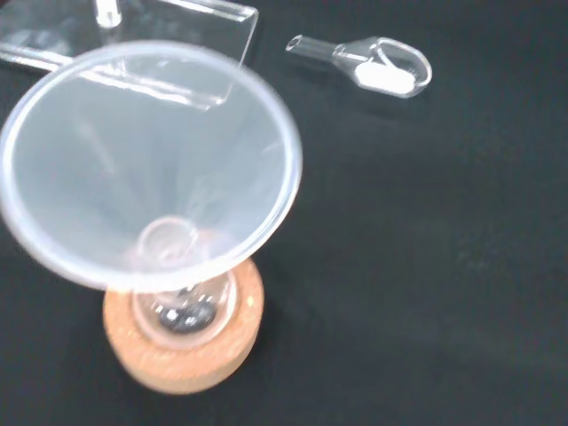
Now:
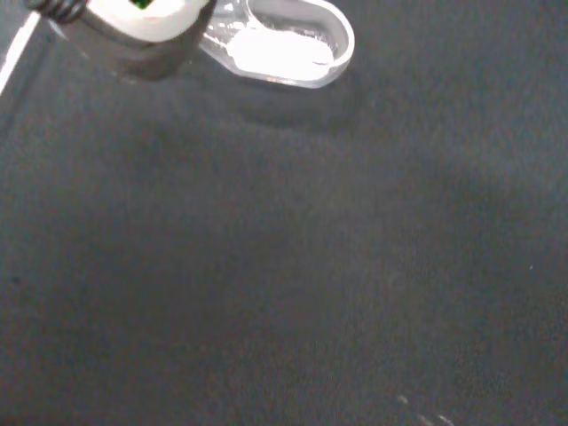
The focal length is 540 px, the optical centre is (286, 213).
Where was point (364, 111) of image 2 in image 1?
[434, 112]
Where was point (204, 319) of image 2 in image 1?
[355, 209]
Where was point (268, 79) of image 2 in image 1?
[381, 91]
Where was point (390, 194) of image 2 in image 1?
[450, 156]
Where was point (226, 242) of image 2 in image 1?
[363, 173]
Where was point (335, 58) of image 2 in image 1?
[418, 81]
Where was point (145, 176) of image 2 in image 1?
[315, 136]
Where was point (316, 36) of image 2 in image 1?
[406, 69]
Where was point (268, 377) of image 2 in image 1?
[392, 238]
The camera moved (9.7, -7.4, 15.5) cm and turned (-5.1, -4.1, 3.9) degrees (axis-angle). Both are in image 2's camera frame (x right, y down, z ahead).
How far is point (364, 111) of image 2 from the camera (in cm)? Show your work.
Match in image 1: (434, 112)
Lens distortion: small
Without the rotation = (434, 112) rotated by (5.1, 4.1, -3.9) degrees = (471, 47)
Disparity in x = 471 - 364 = 107 px
Pixels from centre = 471 - 286 = 185 px
Depth = (focal length * move right - pixels from centre * move ahead) / disparity = (540 * 9.7 - 185 * 15.5) / 107 = (5238 - 2867.5) / 107 = 2370.5 / 107 = 22.2 cm
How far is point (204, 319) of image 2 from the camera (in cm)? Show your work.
Match in image 1: (355, 209)
Lens distortion: small
Without the rotation = (355, 209) rotated by (5.1, 4.1, -3.9) degrees = (393, 154)
Disparity in x = 393 - 204 = 189 px
Pixels from centre = 393 - 286 = 107 px
Depth = (focal length * move right - pixels from centre * move ahead) / disparity = (540 * 9.7 - 107 * 15.5) / 189 = (5238 - 1658.5) / 189 = 3579.5 / 189 = 18.9 cm
